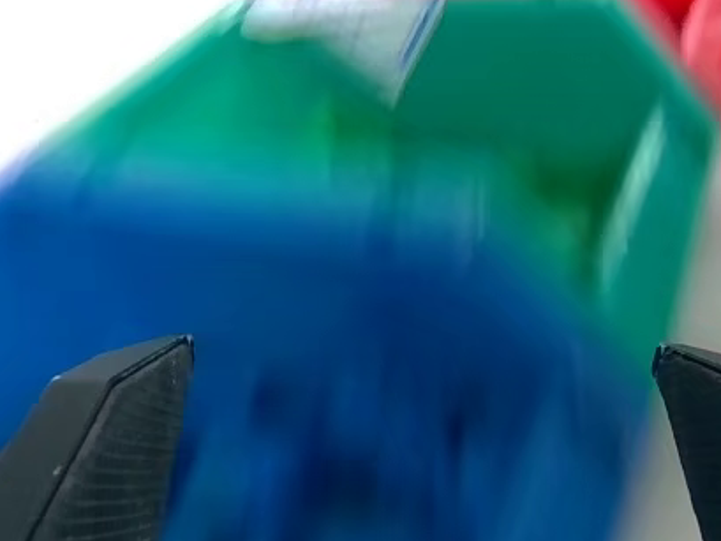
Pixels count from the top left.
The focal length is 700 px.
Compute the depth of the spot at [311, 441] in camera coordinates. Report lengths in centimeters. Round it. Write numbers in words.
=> seventeen centimetres
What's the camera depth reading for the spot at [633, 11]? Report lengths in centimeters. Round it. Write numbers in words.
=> twenty-two centimetres
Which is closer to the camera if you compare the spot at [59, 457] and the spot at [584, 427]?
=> the spot at [59, 457]
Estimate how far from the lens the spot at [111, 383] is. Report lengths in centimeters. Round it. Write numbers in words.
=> eight centimetres
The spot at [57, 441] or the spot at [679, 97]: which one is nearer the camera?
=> the spot at [57, 441]
